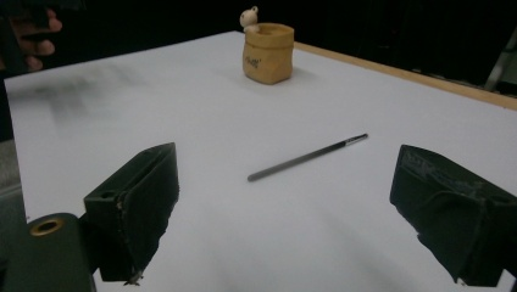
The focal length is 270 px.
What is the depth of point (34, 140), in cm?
30.7
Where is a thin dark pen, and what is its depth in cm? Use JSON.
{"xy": [268, 172], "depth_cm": 25.5}
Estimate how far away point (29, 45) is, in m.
0.372
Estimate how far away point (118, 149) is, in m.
0.291
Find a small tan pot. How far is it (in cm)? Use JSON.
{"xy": [270, 43], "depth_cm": 38.3}
